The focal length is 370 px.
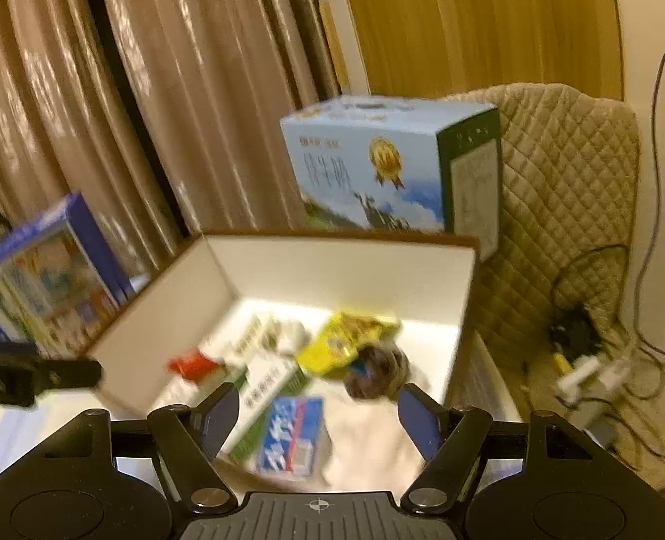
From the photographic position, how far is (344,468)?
257mm

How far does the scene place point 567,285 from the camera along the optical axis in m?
0.623

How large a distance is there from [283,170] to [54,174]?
100.7 centimetres

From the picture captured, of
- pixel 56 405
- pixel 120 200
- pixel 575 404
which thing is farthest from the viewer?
pixel 120 200

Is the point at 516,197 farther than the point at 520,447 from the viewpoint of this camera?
Yes

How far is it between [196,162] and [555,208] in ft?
4.031

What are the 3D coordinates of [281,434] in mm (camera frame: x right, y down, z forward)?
(-43, 140, 292)

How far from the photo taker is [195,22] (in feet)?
3.306

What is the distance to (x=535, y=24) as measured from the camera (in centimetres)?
43.0

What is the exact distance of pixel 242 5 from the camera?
0.998 m

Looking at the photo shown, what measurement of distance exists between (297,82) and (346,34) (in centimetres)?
61.1

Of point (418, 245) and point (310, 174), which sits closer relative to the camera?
point (418, 245)

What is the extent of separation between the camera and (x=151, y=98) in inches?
44.46

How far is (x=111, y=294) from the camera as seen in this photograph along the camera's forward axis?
1.375 ft

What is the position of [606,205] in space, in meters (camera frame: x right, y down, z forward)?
(0.499, -0.129, 0.534)

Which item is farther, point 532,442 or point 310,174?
point 310,174

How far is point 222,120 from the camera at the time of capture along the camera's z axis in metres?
1.215

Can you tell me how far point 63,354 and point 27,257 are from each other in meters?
0.160

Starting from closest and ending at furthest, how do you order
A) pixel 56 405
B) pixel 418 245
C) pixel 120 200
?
pixel 418 245
pixel 56 405
pixel 120 200

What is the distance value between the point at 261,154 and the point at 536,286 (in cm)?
108.5

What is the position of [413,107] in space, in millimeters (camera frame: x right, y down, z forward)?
(94, -187, 391)

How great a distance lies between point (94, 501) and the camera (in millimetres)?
44

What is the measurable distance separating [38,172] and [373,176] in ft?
5.090
